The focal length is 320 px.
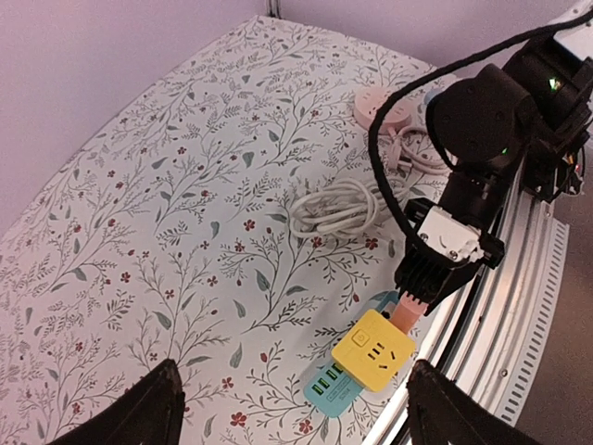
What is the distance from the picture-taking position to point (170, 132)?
1.789 feet

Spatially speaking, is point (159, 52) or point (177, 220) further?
point (159, 52)

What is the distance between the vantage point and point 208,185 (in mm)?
476

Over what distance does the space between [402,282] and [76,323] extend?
0.442 metres

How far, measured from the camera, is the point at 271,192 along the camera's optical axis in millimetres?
462

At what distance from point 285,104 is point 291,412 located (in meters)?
0.495

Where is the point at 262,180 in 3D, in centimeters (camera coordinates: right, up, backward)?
(-4.7, 5.6, -47.4)

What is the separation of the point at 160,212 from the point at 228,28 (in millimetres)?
569

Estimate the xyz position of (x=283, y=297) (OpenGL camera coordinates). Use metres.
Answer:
(-0.013, -0.098, -0.384)

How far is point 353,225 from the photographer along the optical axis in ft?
1.313

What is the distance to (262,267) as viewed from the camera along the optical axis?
405 mm

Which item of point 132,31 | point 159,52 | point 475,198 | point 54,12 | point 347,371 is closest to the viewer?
point 475,198

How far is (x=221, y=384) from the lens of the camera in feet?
1.091

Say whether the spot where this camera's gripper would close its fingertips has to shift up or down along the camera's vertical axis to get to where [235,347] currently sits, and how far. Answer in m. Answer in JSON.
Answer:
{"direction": "down", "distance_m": 0.103}

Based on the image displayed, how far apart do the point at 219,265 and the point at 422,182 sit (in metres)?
0.322

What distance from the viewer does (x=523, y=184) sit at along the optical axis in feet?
1.431

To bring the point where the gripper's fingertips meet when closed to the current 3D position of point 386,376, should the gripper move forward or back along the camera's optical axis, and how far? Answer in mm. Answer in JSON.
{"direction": "forward", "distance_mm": 156}

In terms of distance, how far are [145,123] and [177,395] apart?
0.596 meters

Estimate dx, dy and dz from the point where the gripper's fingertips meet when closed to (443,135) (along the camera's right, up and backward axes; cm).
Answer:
(10.0, 10.8, -10.0)

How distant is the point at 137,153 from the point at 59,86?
0.213m

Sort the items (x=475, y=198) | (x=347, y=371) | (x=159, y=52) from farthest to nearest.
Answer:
(x=159, y=52) → (x=347, y=371) → (x=475, y=198)

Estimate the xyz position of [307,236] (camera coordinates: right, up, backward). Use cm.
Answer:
(1.8, -2.5, -41.8)

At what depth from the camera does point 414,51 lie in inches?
26.58

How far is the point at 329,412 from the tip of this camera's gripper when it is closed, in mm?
248

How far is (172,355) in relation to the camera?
35.1cm

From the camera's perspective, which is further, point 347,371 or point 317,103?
point 317,103

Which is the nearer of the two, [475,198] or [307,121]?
[475,198]
